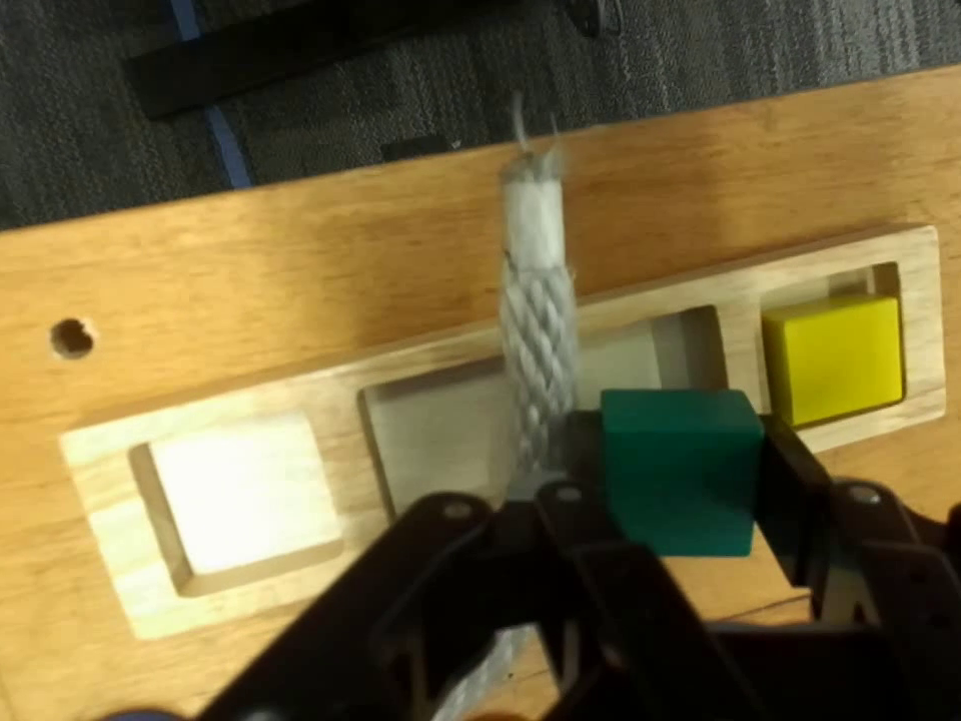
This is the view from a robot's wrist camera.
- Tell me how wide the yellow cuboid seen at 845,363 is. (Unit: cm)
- 3.6 centimeters
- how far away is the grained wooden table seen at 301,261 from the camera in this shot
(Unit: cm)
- 17.0 centimeters
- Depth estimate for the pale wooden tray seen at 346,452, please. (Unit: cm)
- 17.3 centimeters
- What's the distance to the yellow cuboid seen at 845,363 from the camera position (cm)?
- 18.9 centimeters
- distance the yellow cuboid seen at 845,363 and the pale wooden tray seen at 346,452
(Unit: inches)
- 5.0 inches
